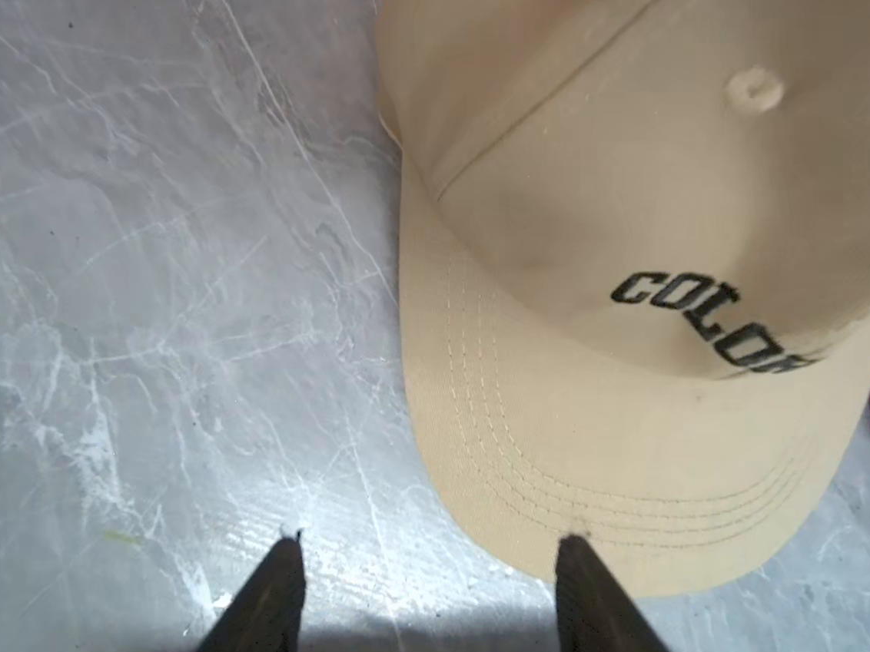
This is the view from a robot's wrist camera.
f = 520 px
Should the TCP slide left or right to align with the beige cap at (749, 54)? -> Hmm, right.
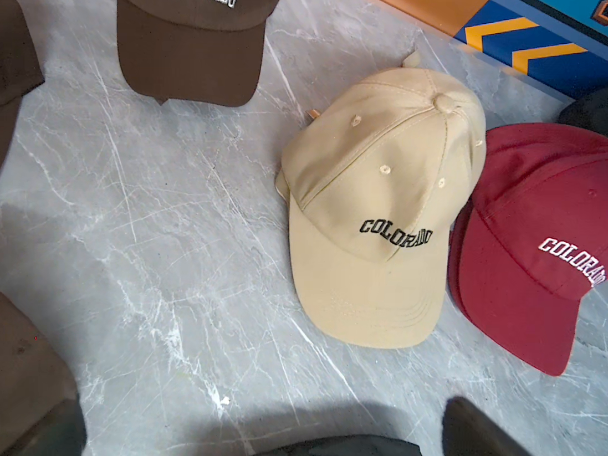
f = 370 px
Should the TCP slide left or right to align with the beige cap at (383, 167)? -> Hmm, right.
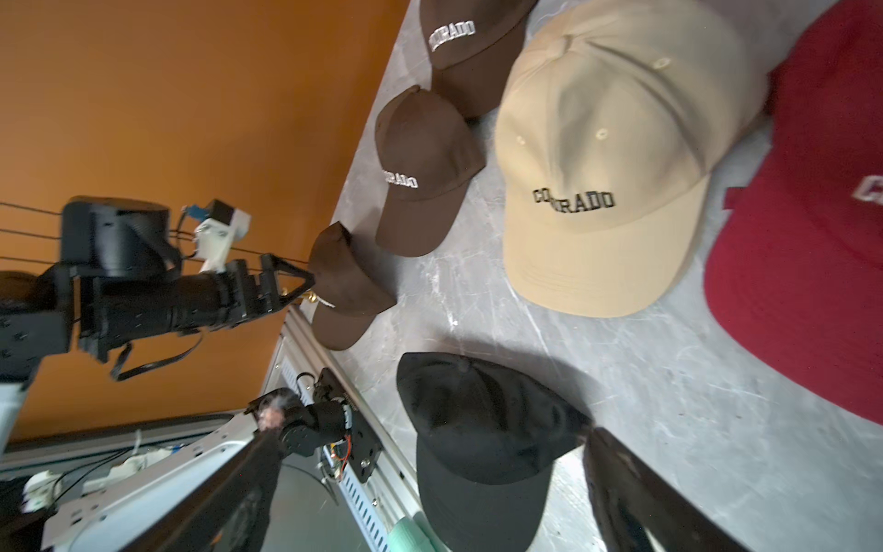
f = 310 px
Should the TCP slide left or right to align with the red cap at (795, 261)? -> Hmm, right.
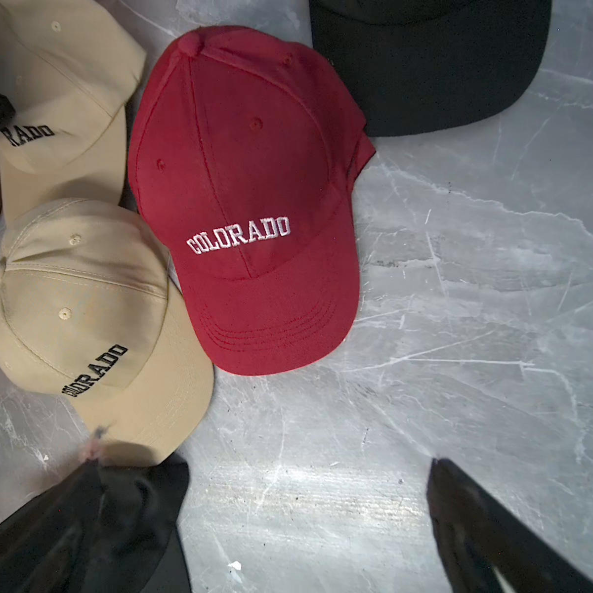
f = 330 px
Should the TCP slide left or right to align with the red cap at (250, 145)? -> Hmm, left.
